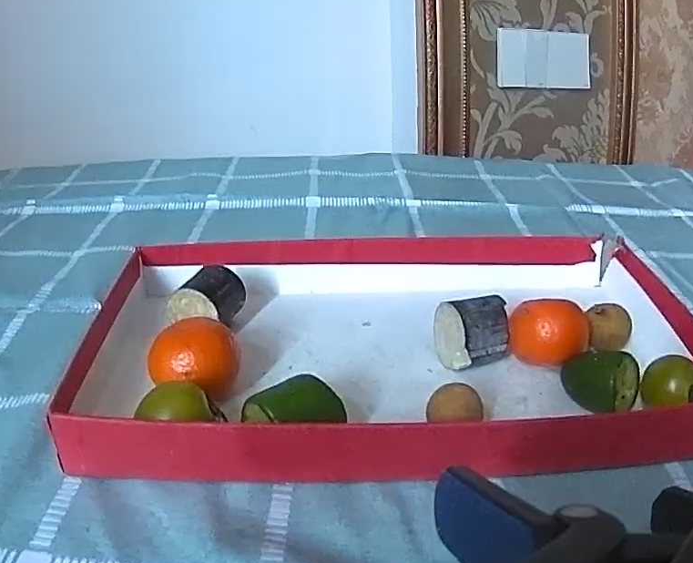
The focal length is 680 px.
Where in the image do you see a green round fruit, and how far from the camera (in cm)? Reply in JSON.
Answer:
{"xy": [178, 404], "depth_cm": 26.8}

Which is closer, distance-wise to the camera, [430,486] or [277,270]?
[430,486]

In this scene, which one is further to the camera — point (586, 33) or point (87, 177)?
point (586, 33)

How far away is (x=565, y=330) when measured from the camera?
1.100 ft

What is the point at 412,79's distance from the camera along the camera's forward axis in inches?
38.30

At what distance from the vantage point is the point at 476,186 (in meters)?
0.66

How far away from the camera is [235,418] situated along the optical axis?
1.012ft

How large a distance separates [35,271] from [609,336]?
393mm

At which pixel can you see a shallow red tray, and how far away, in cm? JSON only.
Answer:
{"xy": [394, 449], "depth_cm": 26.1}

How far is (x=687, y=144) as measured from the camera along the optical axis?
3.920 feet

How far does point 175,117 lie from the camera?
0.95 m

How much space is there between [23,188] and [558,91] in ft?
2.60

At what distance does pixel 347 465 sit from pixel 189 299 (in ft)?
0.47

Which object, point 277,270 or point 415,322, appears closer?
point 415,322

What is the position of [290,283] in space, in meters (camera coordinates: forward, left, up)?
(0.430, 0.036, -0.001)

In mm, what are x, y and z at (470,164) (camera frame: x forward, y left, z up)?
(732, -138, 127)

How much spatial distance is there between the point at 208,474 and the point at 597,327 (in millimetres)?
224

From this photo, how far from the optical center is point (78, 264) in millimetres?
480

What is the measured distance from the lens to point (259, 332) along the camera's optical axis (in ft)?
1.26
